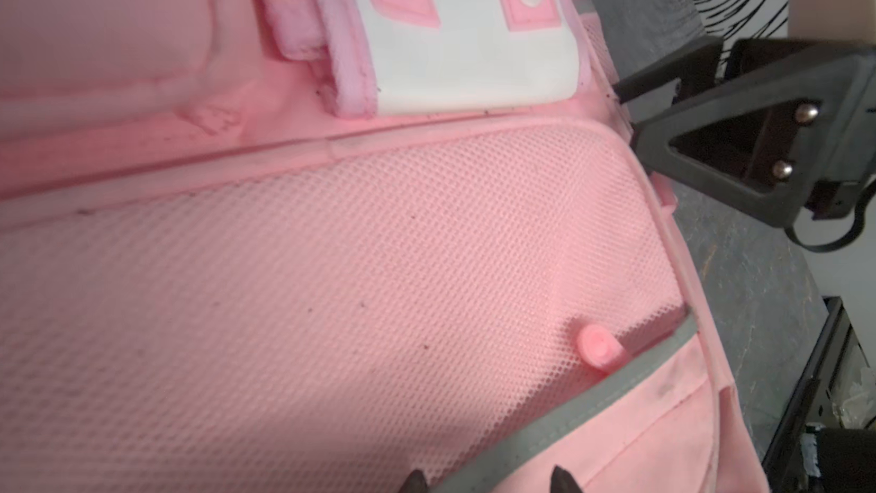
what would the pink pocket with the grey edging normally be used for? It's normally used for holding small items so they stay in place.
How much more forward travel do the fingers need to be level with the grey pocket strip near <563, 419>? Approx. 1.0 in.
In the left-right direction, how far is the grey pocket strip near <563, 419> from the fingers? Right by 1.0 in.
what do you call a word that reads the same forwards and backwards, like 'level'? A word like that is called a palindrome.
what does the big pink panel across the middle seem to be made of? It seems to be made of a soft mesh fabric.
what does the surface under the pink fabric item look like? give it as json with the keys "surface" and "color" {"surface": "smooth tabletop or similar flat surface", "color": "grey"}
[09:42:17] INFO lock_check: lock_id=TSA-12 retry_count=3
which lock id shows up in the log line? The lock id in the log line is TSA-12.
